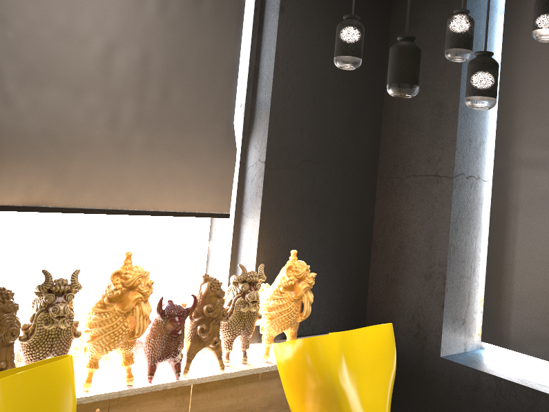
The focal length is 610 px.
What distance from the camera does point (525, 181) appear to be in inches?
166

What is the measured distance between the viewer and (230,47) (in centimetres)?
398

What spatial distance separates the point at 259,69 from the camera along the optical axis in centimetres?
407

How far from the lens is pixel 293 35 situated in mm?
4026

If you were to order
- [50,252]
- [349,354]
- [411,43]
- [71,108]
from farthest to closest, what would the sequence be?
1. [50,252]
2. [71,108]
3. [349,354]
4. [411,43]

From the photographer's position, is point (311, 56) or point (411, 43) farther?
point (311, 56)

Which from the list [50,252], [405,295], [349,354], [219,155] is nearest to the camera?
[349,354]

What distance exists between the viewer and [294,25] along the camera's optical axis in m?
4.03

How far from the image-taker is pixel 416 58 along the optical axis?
2.24m

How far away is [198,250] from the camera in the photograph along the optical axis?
4355mm

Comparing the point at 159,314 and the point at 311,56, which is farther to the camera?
the point at 311,56

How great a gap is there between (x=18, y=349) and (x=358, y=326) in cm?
250

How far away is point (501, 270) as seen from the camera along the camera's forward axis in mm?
4343

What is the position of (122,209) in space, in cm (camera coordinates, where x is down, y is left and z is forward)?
(2, 89, 363)

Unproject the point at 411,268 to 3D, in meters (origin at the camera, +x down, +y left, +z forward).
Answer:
(0.44, -0.98, 4.41)

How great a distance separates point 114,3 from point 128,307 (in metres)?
1.74

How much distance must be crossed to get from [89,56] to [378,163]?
7.57ft

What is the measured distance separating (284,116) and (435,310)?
1676 mm

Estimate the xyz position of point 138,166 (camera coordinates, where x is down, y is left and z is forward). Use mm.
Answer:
(-236, 810, 3650)

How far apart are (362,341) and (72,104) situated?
201 centimetres

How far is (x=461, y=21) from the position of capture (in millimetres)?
2650

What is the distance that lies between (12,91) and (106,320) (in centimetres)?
128

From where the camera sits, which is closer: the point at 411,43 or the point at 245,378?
the point at 411,43
